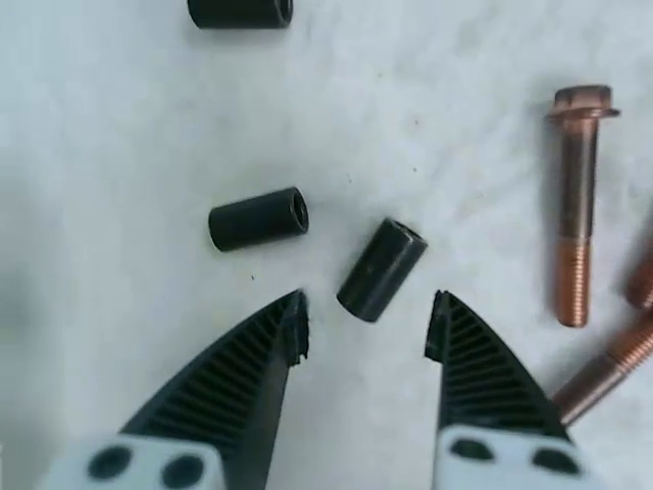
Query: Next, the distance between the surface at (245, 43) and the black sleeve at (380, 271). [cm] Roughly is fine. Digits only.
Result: 11
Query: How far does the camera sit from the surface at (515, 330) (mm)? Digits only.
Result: 171
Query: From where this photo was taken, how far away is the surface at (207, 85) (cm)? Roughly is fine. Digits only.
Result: 19
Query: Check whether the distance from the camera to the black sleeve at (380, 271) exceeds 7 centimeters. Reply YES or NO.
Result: YES
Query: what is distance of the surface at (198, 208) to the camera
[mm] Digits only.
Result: 198
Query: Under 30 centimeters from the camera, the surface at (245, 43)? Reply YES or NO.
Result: YES
